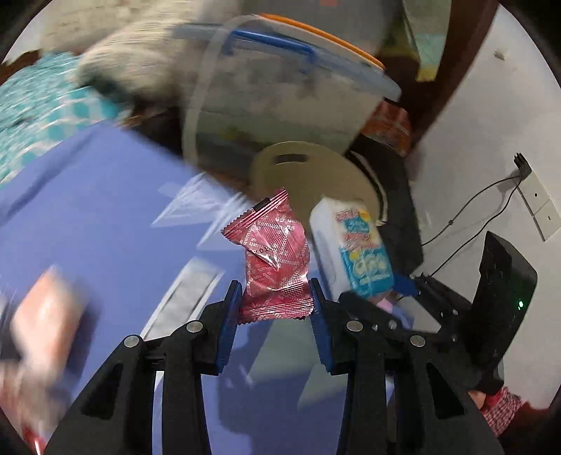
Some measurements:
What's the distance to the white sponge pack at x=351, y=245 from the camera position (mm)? The depth is 173 mm.
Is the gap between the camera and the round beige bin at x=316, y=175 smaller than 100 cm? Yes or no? yes
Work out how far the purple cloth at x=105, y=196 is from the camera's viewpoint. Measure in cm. 20.9 cm.
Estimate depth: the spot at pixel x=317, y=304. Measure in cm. Its depth is about 9.8 cm.
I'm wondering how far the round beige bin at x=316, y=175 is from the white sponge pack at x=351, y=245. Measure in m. 0.275 m or so.
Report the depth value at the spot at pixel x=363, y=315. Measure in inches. I'd estimate 5.4 in.
